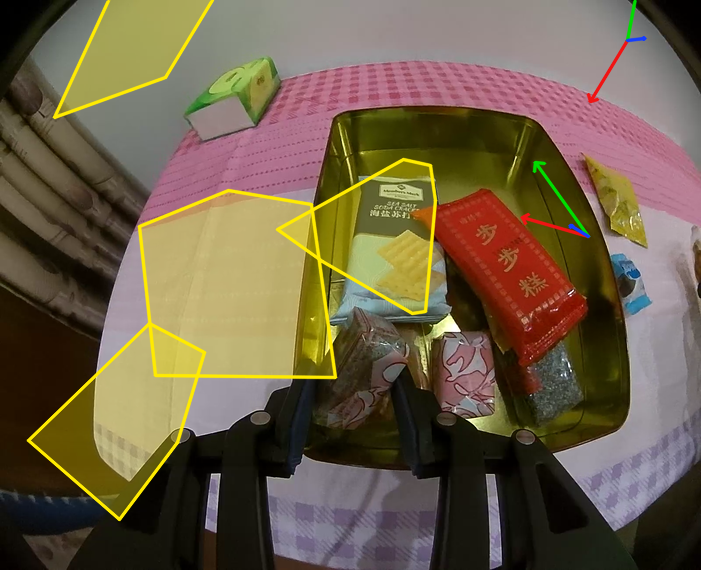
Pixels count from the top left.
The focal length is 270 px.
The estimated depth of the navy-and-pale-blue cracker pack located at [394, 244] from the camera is 14.6 cm.
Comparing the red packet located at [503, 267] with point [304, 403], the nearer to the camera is point [304, 403].
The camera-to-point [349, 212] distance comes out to 19.2 cm.
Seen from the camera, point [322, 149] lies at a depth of 23.5 cm.
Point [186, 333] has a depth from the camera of 18.8 cm.
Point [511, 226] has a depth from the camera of 13.3 cm.
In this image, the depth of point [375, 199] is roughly 16.6 cm.
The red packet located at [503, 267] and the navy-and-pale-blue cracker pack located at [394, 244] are 6.1 cm apart.
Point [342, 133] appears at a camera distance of 19.0 cm.
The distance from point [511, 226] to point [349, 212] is 11.4 cm.
